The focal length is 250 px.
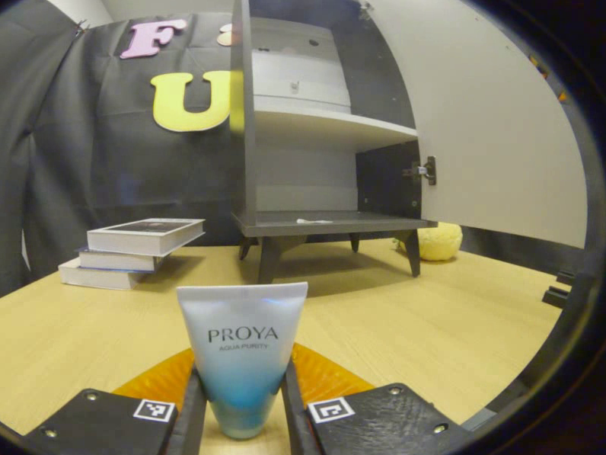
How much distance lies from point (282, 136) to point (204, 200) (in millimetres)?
103

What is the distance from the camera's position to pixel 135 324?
6.6cm

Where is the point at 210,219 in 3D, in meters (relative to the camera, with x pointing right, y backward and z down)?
(-0.078, -0.195, -0.008)

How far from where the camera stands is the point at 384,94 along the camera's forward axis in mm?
132

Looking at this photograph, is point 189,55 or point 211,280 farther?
point 189,55

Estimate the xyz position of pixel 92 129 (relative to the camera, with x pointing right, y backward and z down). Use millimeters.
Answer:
(-185, -143, -106)

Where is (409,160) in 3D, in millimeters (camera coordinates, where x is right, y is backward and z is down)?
(63, -125, -42)

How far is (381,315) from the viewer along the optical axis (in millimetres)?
89

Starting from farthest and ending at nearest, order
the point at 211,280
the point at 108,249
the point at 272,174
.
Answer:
1. the point at 272,174
2. the point at 211,280
3. the point at 108,249

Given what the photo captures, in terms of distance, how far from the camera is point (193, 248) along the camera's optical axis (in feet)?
0.60

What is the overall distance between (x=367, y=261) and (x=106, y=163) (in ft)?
0.76

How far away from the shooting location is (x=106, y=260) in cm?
8.4

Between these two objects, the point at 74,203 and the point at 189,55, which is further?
the point at 189,55

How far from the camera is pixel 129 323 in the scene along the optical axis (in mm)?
65

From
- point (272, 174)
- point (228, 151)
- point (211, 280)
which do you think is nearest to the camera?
point (211, 280)

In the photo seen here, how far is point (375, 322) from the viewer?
0.08 meters

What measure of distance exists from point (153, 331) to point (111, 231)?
58 millimetres

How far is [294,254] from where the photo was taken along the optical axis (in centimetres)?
17.6

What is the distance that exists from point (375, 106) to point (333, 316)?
5.83 inches

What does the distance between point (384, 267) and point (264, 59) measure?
0.633ft

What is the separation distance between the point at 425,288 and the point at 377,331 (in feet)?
0.18

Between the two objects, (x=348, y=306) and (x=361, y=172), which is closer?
(x=348, y=306)

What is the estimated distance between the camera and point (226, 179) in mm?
197
